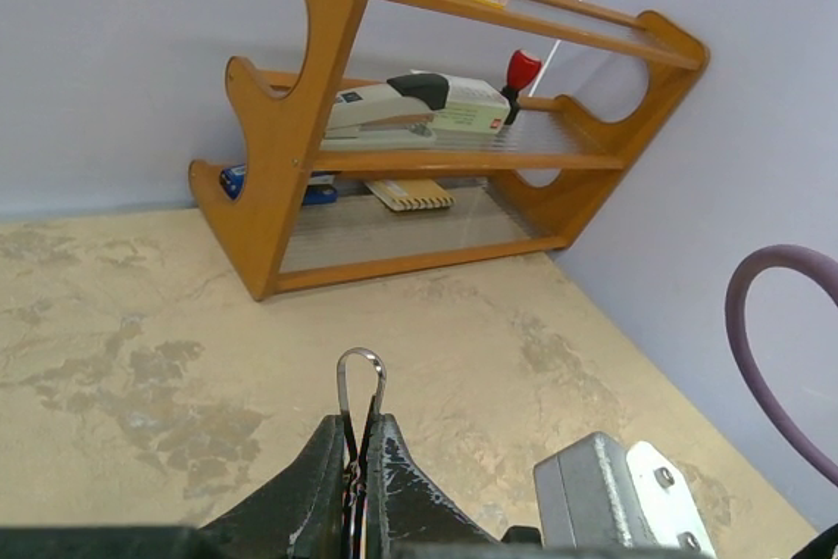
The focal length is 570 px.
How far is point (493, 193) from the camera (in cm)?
86.9
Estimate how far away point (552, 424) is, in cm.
57.1
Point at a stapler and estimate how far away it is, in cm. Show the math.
Position in the image: (366, 114)
Endpoints: (383, 82), (386, 148)
Apparent size = √((386 - 383)² + (148 - 82)²) = 66 px
Actual size ≈ 5.5 cm
Distance from the camera = focal length × actual size / apparent size = 570 × 5.5 / 66 = 47.5 cm
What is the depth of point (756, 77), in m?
0.609
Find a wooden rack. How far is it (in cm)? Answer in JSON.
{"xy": [283, 109], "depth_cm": 44.5}
